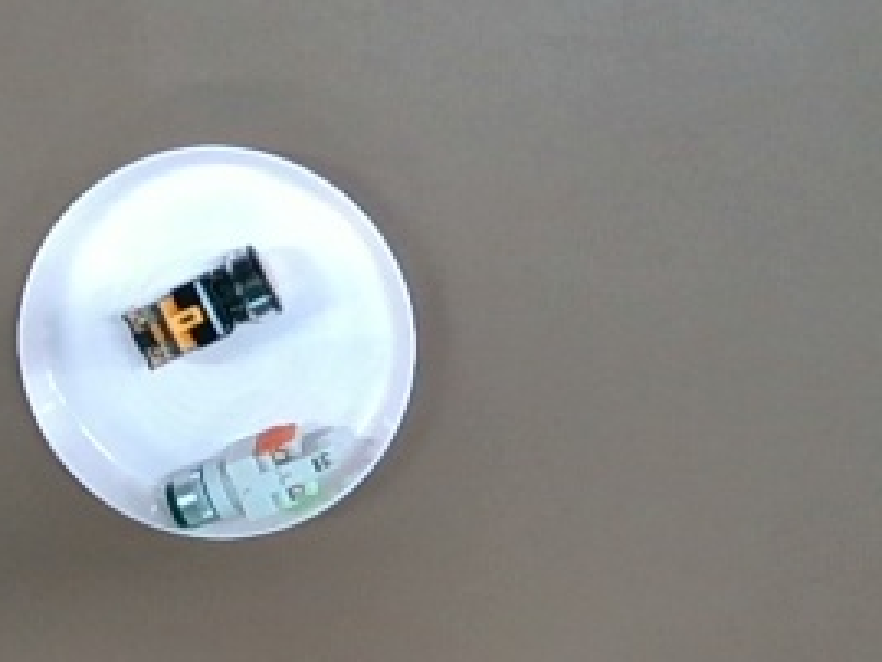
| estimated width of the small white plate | 18.5 cm. |
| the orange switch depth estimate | 56.0 cm. |
